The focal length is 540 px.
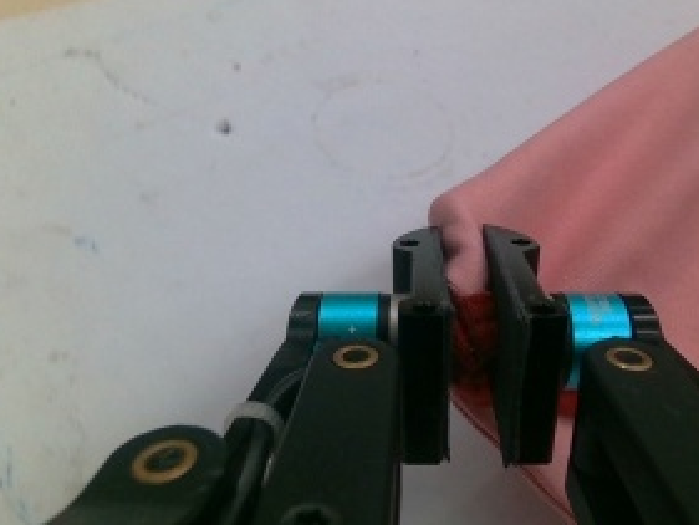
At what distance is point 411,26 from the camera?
0.229 metres

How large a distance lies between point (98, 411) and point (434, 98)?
0.151m

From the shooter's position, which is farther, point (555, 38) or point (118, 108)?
point (555, 38)

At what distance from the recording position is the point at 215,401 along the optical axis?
139mm

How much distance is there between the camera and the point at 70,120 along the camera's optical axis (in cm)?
19.2

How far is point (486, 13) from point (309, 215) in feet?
0.451

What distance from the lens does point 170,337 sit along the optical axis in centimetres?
14.9

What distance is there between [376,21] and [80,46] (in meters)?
0.114

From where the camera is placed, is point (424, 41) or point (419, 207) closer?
point (419, 207)

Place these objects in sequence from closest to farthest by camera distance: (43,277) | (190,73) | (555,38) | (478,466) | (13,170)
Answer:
(478,466), (43,277), (13,170), (190,73), (555,38)

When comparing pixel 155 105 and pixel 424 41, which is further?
pixel 424 41

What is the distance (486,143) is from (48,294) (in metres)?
0.145

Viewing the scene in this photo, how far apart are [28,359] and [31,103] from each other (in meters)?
0.098

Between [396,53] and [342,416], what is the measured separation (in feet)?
0.617

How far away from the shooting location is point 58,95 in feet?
0.652

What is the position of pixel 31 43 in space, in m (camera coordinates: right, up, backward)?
(-0.116, 0.081, -0.214)

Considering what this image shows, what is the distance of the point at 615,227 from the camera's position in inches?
6.20

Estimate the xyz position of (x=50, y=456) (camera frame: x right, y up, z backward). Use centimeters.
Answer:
(-6.8, -4.5, -13.2)

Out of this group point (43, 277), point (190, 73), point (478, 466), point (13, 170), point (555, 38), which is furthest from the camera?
point (555, 38)

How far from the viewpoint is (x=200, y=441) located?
63 millimetres

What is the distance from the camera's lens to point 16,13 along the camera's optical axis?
8.80 inches

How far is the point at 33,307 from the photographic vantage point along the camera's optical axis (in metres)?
0.153

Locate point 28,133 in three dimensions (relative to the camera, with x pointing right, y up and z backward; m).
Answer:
(-0.103, 0.042, -0.189)
